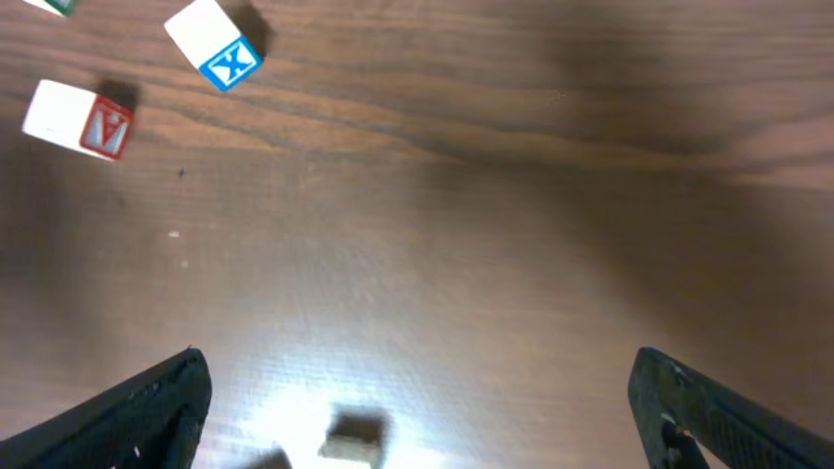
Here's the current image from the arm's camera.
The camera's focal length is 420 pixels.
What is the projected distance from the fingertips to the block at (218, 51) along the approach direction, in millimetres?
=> About 164 mm along the axis.
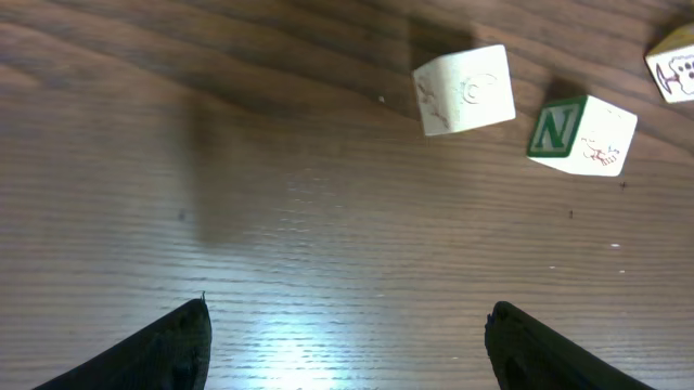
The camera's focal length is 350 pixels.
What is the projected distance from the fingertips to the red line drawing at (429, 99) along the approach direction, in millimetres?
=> About 86 mm along the axis.
